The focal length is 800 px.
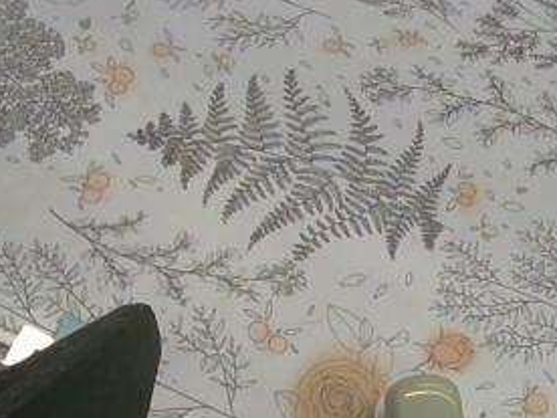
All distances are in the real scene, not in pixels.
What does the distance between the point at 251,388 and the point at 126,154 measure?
0.421 feet

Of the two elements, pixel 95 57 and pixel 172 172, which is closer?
pixel 172 172

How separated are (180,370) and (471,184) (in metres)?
0.166

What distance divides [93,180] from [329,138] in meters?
0.115

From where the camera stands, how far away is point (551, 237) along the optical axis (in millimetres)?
379

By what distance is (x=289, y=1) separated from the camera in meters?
0.434

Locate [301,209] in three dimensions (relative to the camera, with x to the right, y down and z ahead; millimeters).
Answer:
(12, 0, 382)

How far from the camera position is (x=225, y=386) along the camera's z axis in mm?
346

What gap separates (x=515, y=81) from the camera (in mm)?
417

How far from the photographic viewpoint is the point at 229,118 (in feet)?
1.319

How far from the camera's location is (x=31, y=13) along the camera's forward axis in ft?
1.392

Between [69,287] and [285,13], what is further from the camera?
[285,13]

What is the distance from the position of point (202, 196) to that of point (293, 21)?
0.372 ft

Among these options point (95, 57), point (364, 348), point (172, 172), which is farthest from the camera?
point (95, 57)

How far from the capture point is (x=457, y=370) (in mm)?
350

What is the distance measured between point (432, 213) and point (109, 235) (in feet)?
0.498

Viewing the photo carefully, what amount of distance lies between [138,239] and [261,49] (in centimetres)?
12.1

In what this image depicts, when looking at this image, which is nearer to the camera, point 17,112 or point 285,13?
point 17,112

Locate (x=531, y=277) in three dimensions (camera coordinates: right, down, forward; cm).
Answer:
(12.2, 3.3, 36.9)

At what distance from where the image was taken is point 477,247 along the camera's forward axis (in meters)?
0.375

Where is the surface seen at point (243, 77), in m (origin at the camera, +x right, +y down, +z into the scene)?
(-0.017, -0.067, 0.412)

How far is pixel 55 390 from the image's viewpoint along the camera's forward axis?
10.7cm

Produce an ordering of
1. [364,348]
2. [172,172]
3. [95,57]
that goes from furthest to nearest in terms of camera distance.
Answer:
[95,57] > [172,172] > [364,348]
